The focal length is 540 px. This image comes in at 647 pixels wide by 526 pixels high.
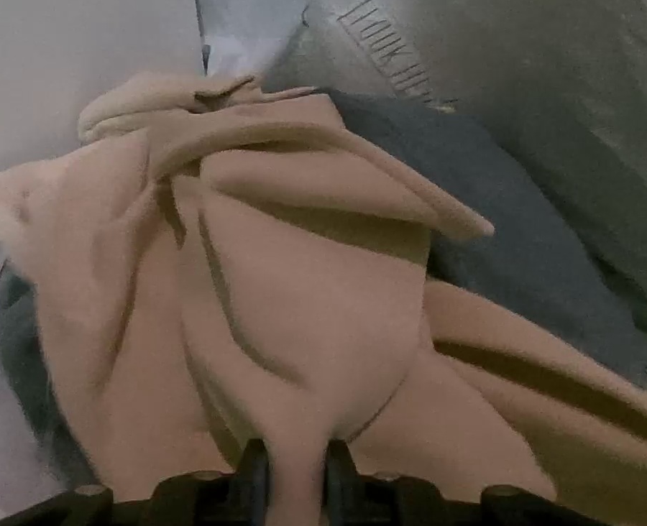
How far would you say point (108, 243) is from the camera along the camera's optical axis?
224 millimetres

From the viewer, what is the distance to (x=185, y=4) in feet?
1.586

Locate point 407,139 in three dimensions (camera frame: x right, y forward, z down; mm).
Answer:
(48, 297, -71)

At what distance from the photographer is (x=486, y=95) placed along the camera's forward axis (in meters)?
0.402

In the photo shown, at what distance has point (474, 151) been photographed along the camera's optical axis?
326 millimetres

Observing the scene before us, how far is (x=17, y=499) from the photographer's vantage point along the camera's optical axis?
0.236 meters

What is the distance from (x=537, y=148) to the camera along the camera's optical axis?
398 millimetres

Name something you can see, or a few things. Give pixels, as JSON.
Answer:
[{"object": "crumpled beige garment", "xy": [268, 293]}, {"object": "folded dark blue-grey cloth", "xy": [499, 228]}]

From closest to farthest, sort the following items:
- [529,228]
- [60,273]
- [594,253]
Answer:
1. [60,273]
2. [529,228]
3. [594,253]

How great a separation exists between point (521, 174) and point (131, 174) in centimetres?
25.3

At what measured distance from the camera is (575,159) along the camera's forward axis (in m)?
0.381

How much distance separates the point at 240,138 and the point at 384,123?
110 mm

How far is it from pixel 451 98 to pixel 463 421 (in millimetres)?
331

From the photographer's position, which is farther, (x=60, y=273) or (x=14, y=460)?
(x=14, y=460)

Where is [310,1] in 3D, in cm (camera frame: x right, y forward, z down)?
(-0.9, 45.1, -24.3)

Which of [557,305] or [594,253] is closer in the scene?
[557,305]

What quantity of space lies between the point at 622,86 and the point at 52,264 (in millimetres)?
373

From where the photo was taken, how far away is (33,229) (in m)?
0.239
